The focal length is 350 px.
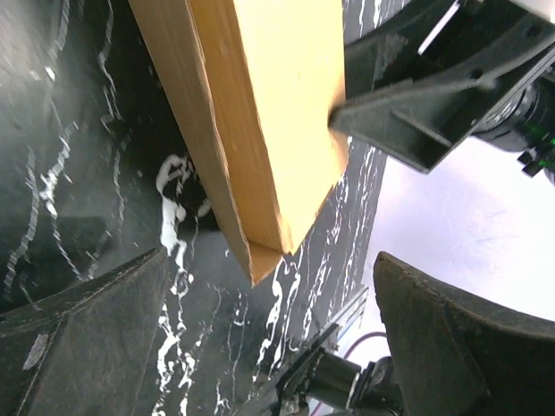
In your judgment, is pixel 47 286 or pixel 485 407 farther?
pixel 47 286

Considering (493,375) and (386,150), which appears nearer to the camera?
(493,375)

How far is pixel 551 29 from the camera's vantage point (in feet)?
0.592

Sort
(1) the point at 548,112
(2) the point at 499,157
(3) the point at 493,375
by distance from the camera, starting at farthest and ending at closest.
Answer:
(2) the point at 499,157 → (1) the point at 548,112 → (3) the point at 493,375

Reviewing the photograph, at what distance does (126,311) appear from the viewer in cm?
10.5

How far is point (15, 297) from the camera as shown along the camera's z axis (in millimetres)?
120

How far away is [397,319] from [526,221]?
0.605m

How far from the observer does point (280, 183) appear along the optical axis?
0.540 ft

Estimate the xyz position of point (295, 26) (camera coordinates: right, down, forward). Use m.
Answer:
(0.007, -0.075, 0.145)

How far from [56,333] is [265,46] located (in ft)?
0.367

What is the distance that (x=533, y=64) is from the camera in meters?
0.189

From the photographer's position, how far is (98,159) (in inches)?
5.38

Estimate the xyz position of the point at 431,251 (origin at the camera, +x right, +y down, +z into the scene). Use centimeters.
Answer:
(28.9, 8.2, 66.0)

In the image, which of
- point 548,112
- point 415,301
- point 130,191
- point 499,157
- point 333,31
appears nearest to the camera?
point 415,301

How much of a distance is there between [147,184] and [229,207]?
1.60 inches

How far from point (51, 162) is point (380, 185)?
1.913 ft

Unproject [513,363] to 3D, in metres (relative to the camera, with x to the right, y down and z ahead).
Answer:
(0.041, 0.027, 0.060)

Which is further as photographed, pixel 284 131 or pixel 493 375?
pixel 284 131

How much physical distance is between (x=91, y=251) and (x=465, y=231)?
0.640 m

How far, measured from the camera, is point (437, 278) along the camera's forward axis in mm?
659

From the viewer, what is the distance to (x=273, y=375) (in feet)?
1.189

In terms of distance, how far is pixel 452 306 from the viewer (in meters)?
0.084

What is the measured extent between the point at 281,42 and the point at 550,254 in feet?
2.107
